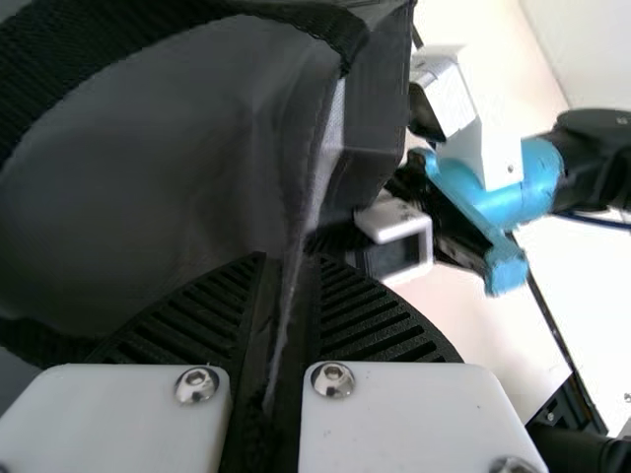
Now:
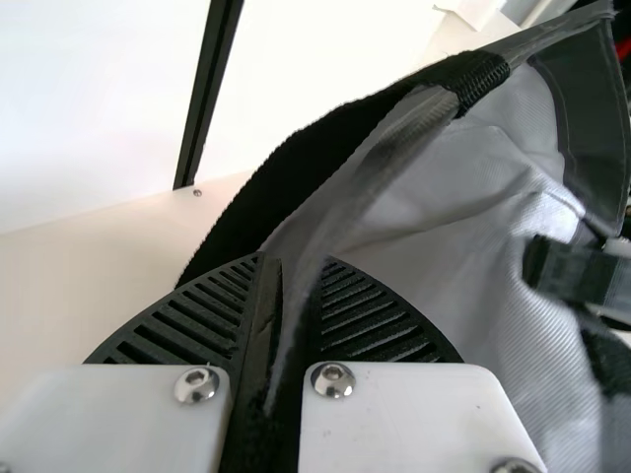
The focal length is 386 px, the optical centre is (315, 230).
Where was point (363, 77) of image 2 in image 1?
out of view
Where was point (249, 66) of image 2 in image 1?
out of view
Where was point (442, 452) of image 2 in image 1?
on the gripper
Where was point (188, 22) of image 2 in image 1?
out of view
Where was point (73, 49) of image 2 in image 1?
out of view
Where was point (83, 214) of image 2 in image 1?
out of view
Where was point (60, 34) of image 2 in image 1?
out of view
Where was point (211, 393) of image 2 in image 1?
on the gripper
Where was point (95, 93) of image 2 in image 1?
out of view
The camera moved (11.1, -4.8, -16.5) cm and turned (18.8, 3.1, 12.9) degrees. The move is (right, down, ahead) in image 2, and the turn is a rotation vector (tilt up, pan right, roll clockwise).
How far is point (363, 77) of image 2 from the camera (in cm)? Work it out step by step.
In image 1: out of view, so can't triangulate
Depth ~ 75.2 cm
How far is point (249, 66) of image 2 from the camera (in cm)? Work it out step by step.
In image 1: out of view, so can't triangulate
Depth ~ 54.3 cm
